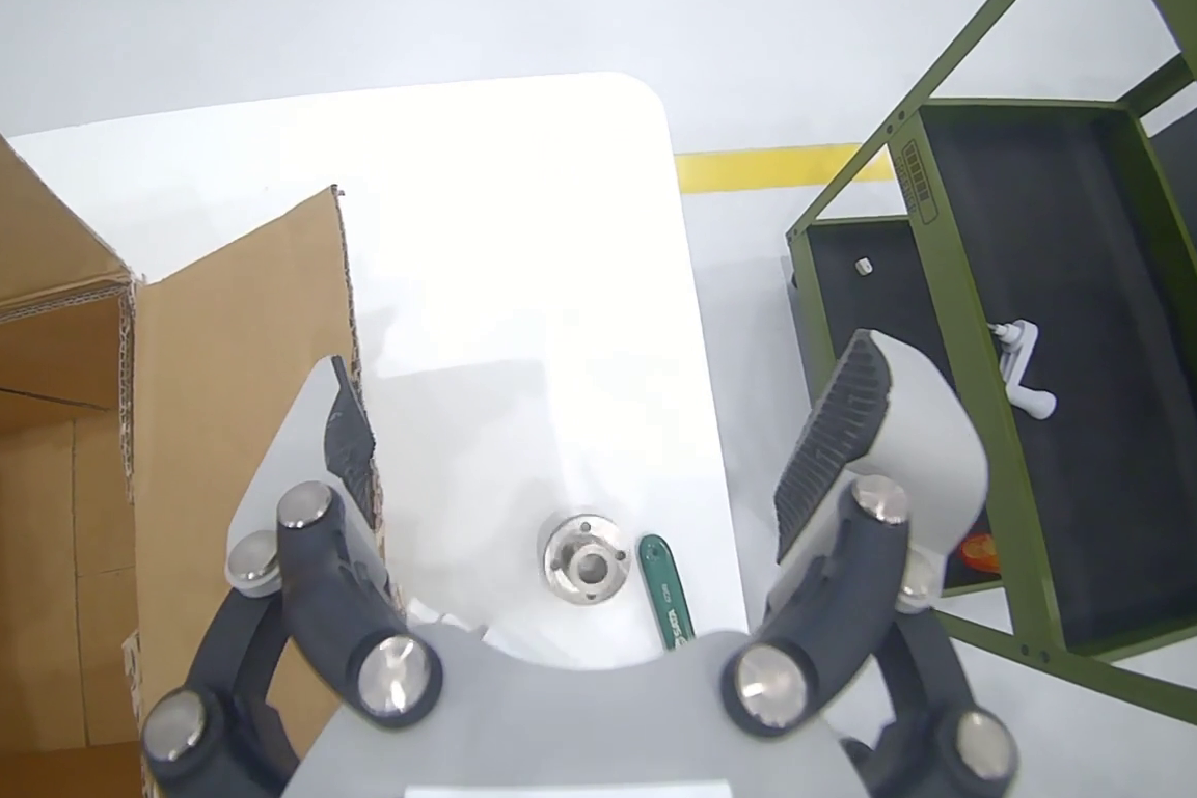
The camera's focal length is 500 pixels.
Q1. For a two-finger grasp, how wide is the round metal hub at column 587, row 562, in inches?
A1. I'd estimate 2.2 in.

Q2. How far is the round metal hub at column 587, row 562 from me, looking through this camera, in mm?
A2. About 316 mm.

